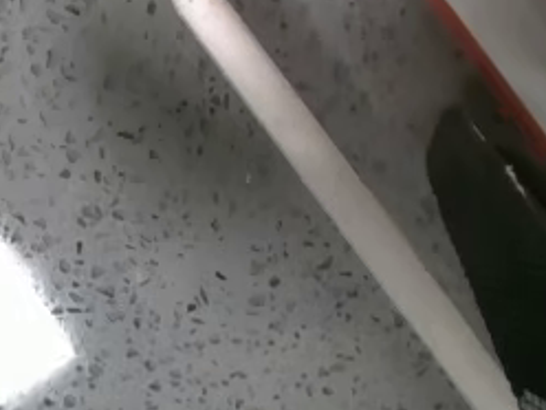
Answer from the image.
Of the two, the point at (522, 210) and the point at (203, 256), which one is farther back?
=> the point at (203, 256)
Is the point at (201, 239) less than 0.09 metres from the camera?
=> nope
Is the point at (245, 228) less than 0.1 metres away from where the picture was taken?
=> nope
